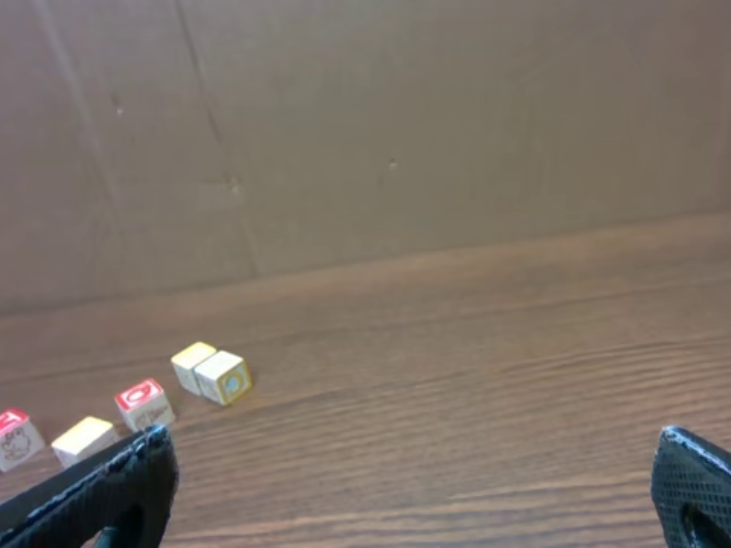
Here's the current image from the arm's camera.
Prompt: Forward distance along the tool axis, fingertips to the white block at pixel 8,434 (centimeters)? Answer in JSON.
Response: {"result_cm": 21}

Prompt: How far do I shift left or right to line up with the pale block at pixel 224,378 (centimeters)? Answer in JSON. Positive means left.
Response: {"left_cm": 15}

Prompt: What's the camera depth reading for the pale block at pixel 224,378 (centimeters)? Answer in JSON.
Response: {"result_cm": 40}

